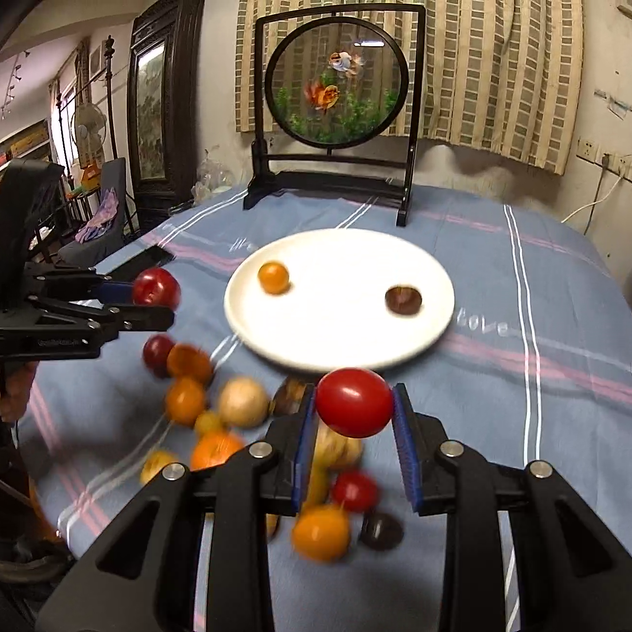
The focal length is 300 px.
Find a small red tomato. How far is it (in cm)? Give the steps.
Location: (354, 401)
Edges: (314, 403), (393, 403)
Apparent size = 393 - 314 = 79 px
Physical size ~ 2.9 cm
Depth = focal length * physical size / apparent size = 300 * 2.9 / 79 = 11.0 cm
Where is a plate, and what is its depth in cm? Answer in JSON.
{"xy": [430, 331], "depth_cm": 28.4}
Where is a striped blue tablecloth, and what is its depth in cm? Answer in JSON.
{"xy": [556, 350], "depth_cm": 28.7}
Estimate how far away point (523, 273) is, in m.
0.406
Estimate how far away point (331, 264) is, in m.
0.405
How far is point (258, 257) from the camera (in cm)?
37.5
